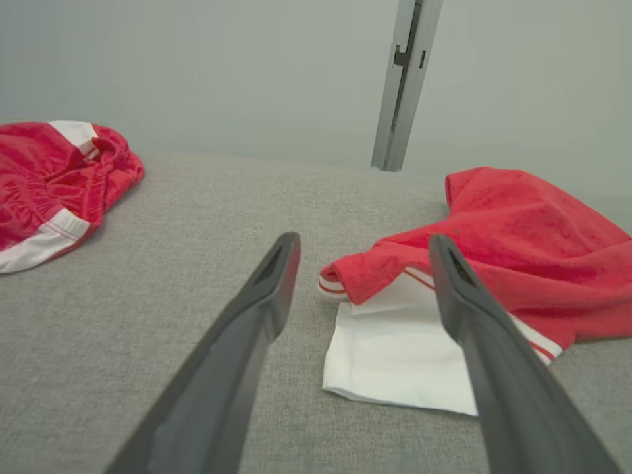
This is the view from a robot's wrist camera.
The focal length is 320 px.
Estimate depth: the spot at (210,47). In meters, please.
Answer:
0.620 meters
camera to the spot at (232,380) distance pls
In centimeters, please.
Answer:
6.6 centimeters
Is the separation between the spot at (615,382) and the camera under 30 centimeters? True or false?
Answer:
true
